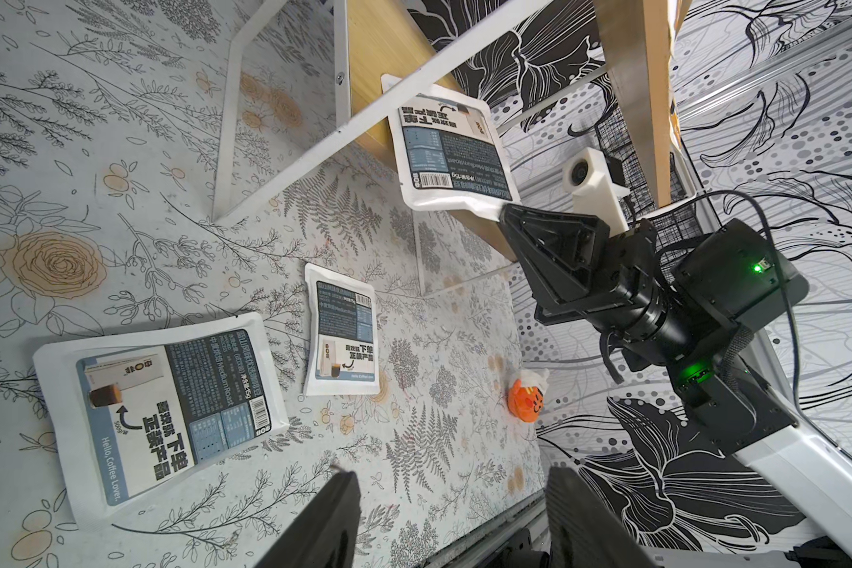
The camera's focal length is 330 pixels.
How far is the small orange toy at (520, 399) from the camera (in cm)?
64.2
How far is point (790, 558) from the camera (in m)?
0.345
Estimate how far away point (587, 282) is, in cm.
23.5
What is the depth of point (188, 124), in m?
0.285
